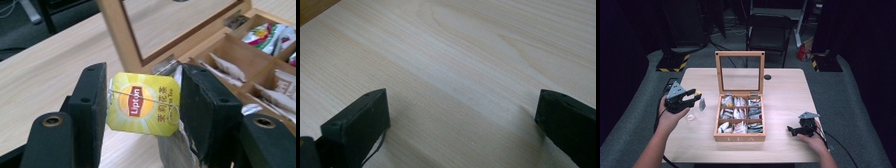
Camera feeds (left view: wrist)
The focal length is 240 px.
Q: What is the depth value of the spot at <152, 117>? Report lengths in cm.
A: Looks like 10.6 centimetres.
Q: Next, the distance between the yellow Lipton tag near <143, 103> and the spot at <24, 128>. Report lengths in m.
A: They're about 0.300 metres apart.
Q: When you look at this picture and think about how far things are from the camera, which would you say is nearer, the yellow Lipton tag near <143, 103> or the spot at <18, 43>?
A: The yellow Lipton tag near <143, 103>.
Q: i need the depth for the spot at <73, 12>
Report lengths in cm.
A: Approximately 164.7 centimetres.
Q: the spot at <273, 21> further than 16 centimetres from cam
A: Yes
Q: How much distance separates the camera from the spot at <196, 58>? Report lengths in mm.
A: 314 millimetres or so.
